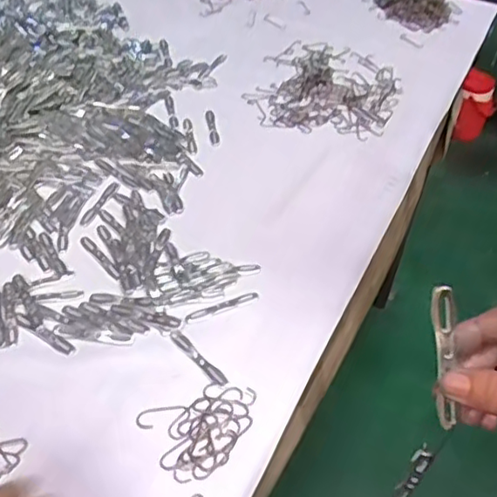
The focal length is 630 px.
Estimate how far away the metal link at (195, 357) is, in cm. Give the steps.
Opposite edges: (171, 331), (224, 384)
Physical size ≈ 6.2 cm
Size in pixels = √((224 - 171)² + (384 - 331)²) = 75 px
Distance = focal length × physical size / size in pixels = 630 × 6.2 / 75 = 52.1 cm
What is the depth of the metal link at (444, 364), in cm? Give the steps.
Opposite edges: (443, 284), (443, 428)
Physical size ≈ 6.6 cm
Size in pixels = 428 - 284 = 144 px
Distance = focal length × physical size / size in pixels = 630 × 6.6 / 144 = 28.9 cm
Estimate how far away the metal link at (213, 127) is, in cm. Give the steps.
Opposite edges: (208, 110), (216, 145)
Physical size ≈ 4.4 cm
Size in pixels = √((216 - 208)² + (145 - 110)²) = 36 px
Distance = focal length × physical size / size in pixels = 630 × 4.4 / 36 = 77.0 cm
